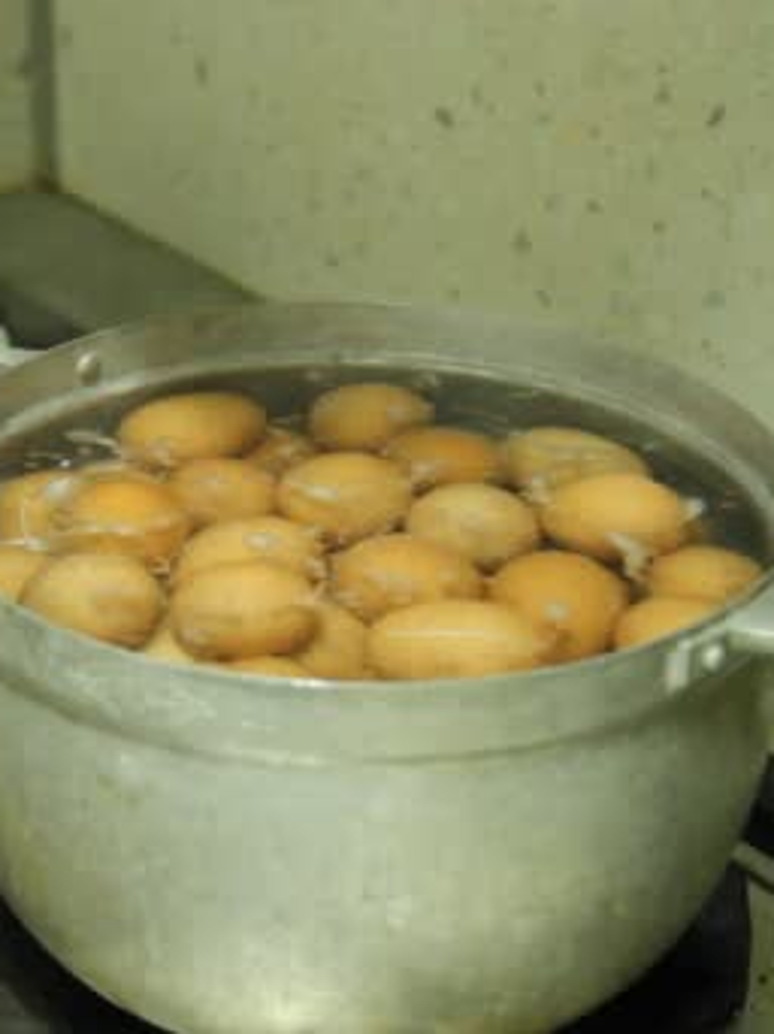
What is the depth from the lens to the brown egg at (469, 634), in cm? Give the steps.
Opposite edges: (365, 646), (549, 637)
Real size across the view ≈ 6.6 cm
Size in pixels = √((549 - 365)² + (646 - 637)²) = 184 px
Focal length ≈ 1970 px
Distance = focal length · real size / size in pixels = 1970 · 6.6 / 184 = 70.7 cm
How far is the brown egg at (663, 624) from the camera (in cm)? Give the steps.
Opposite edges: (612, 639), (716, 607)
Real size across the view ≈ 4.0 cm
Size in pixels = √((716 - 612)² + (639 - 607)²) = 109 px
Distance = focal length · real size / size in pixels = 1970 · 4.0 / 109 = 72.3 cm
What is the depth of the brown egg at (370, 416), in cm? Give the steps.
Opposite edges: (307, 415), (433, 414)
Real size across the view ≈ 5.6 cm
Size in pixels = √((433 - 307)² + (415 - 414)²) = 126 px
Distance = focal length · real size / size in pixels = 1970 · 5.6 / 126 = 87.6 cm
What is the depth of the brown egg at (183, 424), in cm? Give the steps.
Opposite edges: (116, 438), (266, 416)
Real size across the view ≈ 6.6 cm
Size in pixels = √((266 - 116)² + (438 - 416)²) = 152 px
Distance = focal length · real size / size in pixels = 1970 · 6.6 / 152 = 85.5 cm
